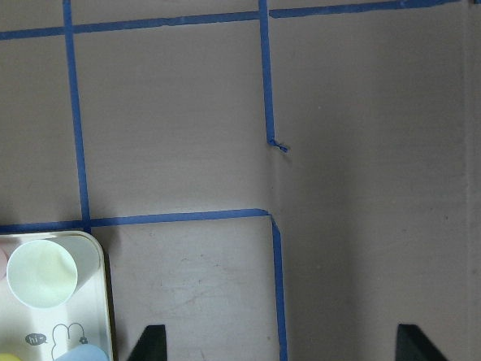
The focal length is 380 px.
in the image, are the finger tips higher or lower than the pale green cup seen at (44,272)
lower

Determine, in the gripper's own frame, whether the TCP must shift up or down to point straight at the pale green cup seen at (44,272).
down

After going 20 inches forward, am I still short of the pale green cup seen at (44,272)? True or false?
false

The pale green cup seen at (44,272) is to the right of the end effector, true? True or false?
false

